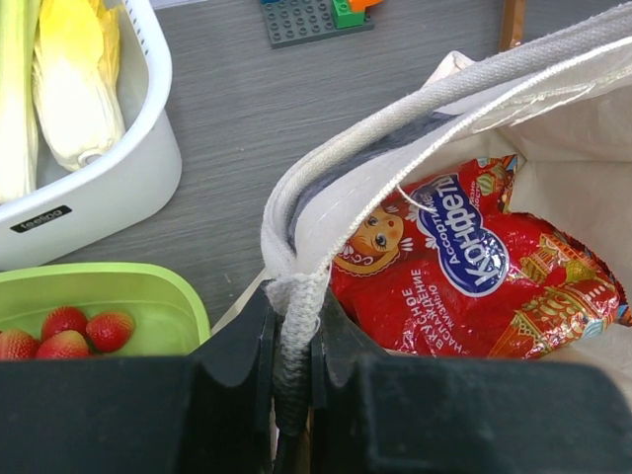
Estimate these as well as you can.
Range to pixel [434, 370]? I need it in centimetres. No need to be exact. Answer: About 3cm
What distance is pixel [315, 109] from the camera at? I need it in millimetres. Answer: About 486mm
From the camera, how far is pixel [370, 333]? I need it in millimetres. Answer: About 318mm
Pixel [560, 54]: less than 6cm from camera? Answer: No
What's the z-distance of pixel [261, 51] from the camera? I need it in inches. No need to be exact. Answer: About 20in
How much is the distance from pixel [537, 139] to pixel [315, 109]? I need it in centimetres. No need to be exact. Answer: About 23cm
